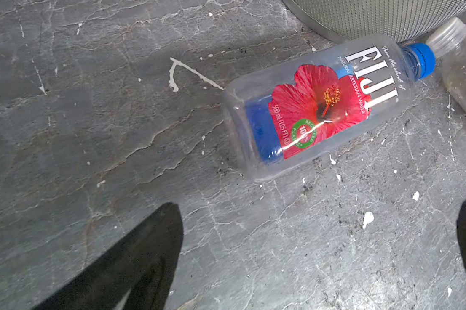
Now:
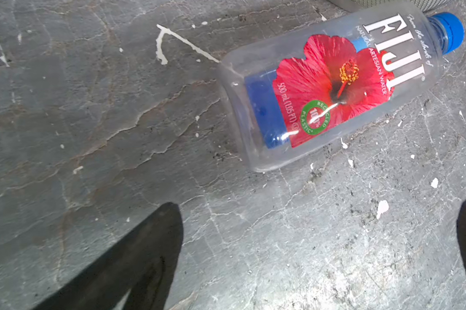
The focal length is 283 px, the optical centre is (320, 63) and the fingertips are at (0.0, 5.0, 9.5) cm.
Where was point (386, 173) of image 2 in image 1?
[371, 187]
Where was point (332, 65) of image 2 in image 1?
[318, 90]
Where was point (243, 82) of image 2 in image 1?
[243, 105]
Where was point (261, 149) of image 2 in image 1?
[259, 163]
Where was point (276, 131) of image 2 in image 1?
[271, 146]
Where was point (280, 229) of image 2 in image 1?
[275, 237]
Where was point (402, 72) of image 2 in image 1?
[377, 95]
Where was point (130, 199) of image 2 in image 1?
[145, 209]
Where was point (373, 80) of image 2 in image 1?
[353, 101]
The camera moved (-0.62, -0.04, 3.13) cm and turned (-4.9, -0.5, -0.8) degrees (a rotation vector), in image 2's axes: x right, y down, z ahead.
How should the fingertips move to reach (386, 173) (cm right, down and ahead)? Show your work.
In image 1: (371, 187)
Lens distortion: small
Corrected for the turn = (371, 187) rotated by (4.9, 0.5, 0.8) degrees = (370, 160)
Parallax in x = 370 - 386 = -16 px
Pixels from centre = 370 - 320 = 50 px
Depth = (focal length · move right - pixels from centre · move ahead) / parallax = (283 · (-0.62) - 50 · 3.13) / (-16) = (-175.46 - 156.5) / (-16) = -331.96 / (-16) = 20.7 cm
Right of the camera ≈ 4.8 cm
Down from the camera ≈ 7.6 cm
Offset = (right, down, depth) - fingertips = (4.8, 7.6, 20.7) - (0.0, 5.0, 9.5) = (4.8, 2.6, 11.2) cm
Is that point where the fingertips would close? no
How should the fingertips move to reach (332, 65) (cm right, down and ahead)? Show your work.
In image 1: (318, 90)
Lens distortion: small
Corrected for the turn = (318, 90) rotated by (4.9, 0.5, 0.8) degrees = (320, 66)
Parallax in x = 320 - 332 = -12 px
Pixels from centre = 320 - 320 = 0 px
Depth = (focal length · move right - pixels from centre · move ahead) / parallax = (283 · (-0.62) - 0 · 3.13) / (-12) = (-175.46 - 0) / (-12) = -175.46 / (-12) = 14.6 cm
Right of the camera = (x - centre x) · depth / focal length = (332 - 320) · 14.6 / 283 = 0.6 cm
Down from the camera = (y - centre y) · depth / focal length = (65 - 63) · 14.6 / 283 = 0.1 cm
Offset = (right, down, depth) - fingertips = (0.6, 0.1, 14.6) - (0.0, 5.0, 9.5) = (0.6, -4.9, 5.1) cm
Is that point where the fingertips would close? no
